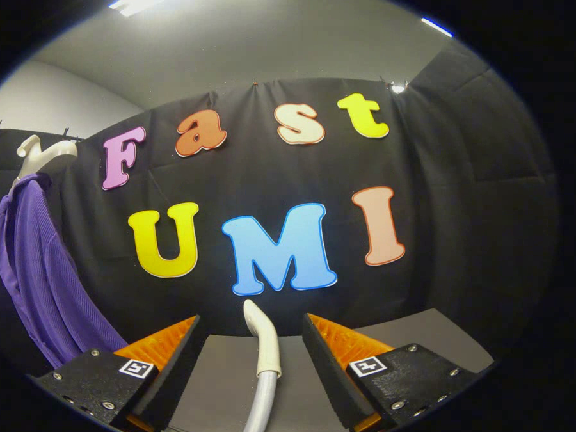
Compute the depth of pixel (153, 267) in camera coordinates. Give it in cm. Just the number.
66.6
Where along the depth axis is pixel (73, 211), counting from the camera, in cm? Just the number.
62.0
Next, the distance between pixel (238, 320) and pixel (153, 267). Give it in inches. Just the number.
15.9
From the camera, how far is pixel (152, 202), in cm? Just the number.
70.9
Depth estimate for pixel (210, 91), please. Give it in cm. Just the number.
79.6
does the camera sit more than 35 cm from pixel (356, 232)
yes
